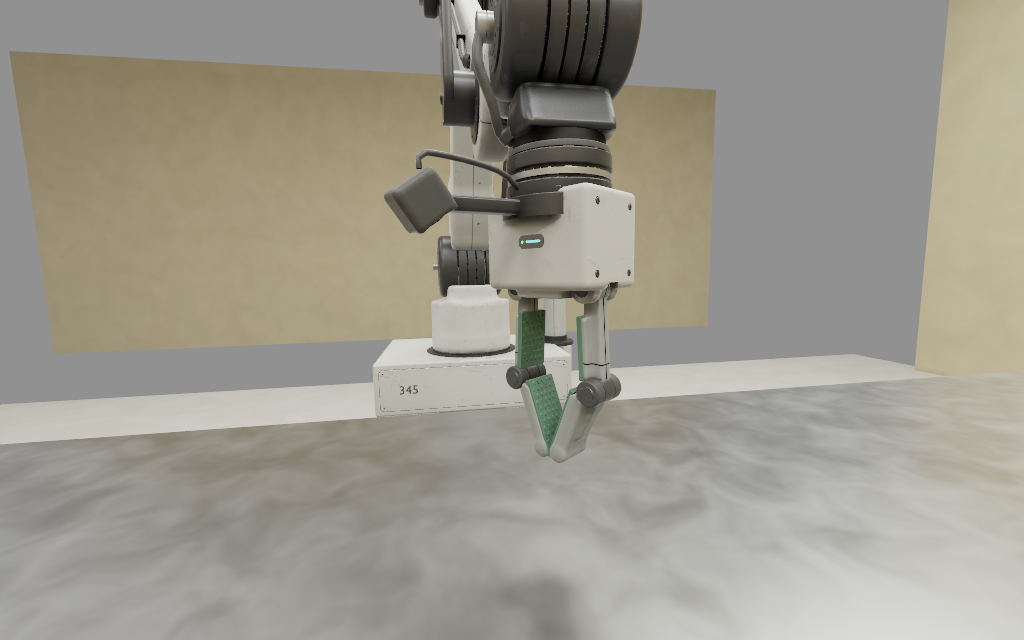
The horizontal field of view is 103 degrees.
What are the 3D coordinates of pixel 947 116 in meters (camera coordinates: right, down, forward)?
(4.052, -1.894, 3.834)

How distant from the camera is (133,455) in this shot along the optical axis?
0.44 metres

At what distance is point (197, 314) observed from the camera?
6349mm

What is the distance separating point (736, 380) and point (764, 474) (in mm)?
4063

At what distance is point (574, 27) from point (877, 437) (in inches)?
20.23

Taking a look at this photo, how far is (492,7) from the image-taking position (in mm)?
231

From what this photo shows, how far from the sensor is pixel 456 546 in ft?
0.92

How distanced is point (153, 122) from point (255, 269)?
2.45 metres

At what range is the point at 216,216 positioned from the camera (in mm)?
6243

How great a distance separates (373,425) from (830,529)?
0.45 metres

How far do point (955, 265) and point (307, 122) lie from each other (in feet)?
26.42

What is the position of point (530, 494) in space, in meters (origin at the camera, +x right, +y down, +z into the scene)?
(0.016, 0.146, 0.345)

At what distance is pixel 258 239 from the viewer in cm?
637.1

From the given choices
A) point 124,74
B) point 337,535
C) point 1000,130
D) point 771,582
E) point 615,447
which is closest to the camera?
point 771,582

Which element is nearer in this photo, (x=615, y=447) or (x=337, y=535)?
(x=337, y=535)

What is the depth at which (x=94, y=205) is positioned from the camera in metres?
5.97

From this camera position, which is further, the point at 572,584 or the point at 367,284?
the point at 367,284

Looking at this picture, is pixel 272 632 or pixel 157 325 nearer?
pixel 272 632

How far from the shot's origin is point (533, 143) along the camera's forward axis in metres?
0.22

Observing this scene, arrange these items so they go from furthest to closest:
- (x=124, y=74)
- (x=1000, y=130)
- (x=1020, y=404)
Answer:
1. (x=124, y=74)
2. (x=1000, y=130)
3. (x=1020, y=404)

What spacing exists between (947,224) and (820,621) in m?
5.46

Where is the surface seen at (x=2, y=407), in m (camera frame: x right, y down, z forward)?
(-4.373, 0.751, 3.536)

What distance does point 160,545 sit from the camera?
289mm
